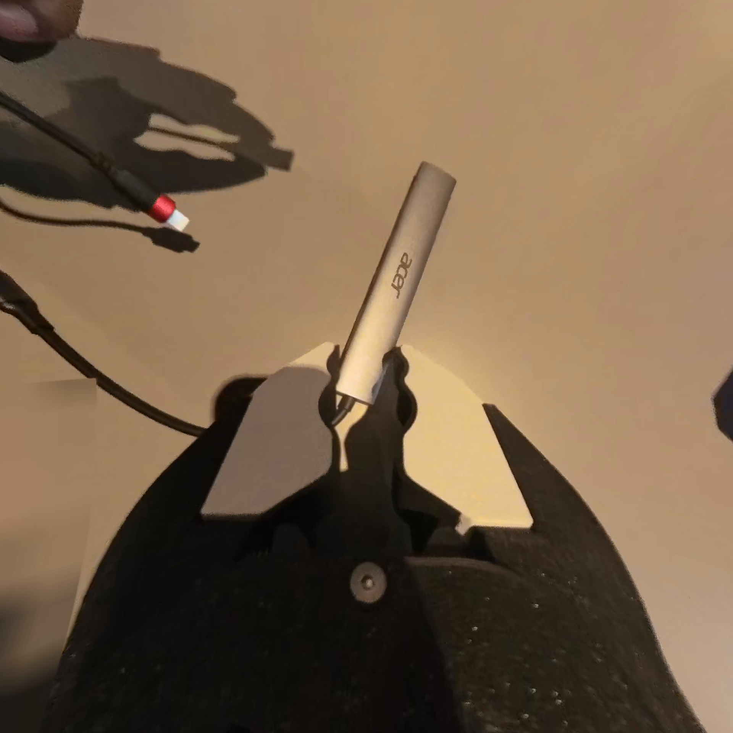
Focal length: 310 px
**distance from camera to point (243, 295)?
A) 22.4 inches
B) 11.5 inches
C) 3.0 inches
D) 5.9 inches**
D

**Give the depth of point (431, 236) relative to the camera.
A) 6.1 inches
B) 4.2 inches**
A

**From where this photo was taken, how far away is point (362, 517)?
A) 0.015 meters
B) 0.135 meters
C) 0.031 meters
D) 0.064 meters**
B

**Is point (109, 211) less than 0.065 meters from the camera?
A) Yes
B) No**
B

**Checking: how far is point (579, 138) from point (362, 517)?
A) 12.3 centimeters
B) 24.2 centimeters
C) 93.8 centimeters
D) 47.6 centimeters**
B

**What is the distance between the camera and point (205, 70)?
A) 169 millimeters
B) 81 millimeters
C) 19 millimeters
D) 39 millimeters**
A

